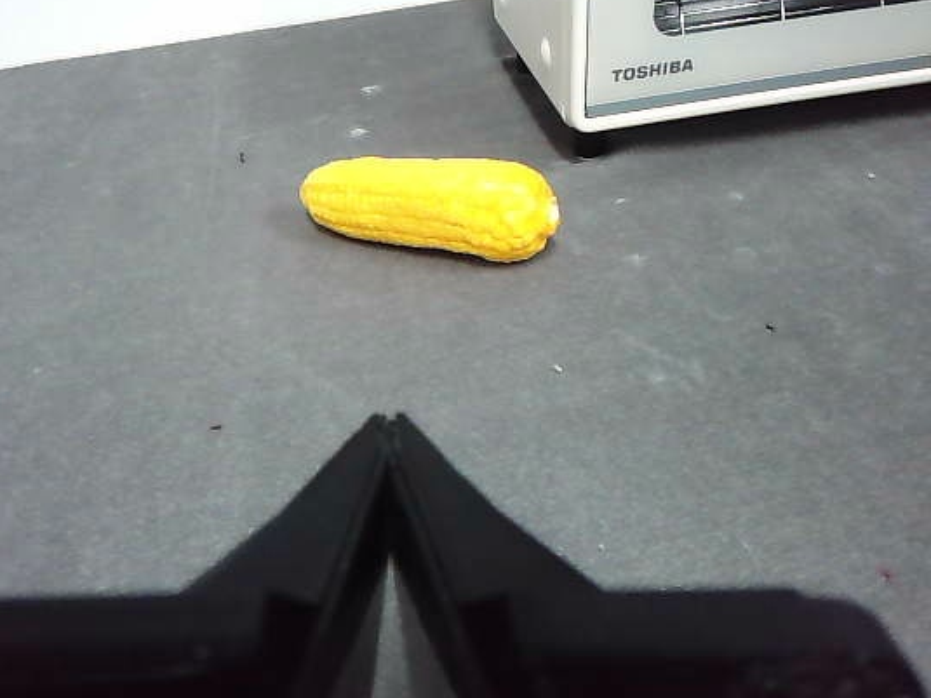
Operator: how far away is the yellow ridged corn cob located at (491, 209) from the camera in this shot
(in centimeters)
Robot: 34.2 cm
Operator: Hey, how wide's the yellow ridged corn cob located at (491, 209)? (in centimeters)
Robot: 4.1 cm
